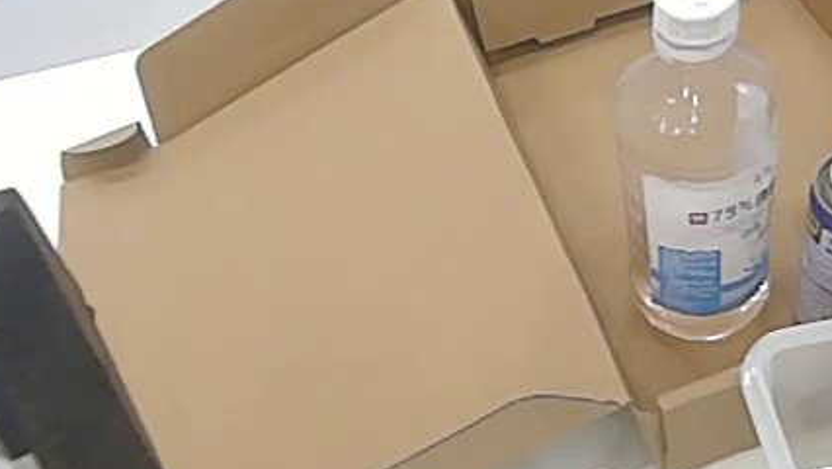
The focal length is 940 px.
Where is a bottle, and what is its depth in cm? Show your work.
Position in the image: (696, 110)
Endpoints: (622, 153), (776, 153)
Size in pixels = 776 - 622 = 154 px
Real size ≈ 6.0 cm
Distance from the camera = focal length * real size / size in pixels = 940 * 6.0 / 154 = 36.6 cm
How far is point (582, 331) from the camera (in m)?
0.386
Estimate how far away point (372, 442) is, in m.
0.391
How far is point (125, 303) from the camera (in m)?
0.501
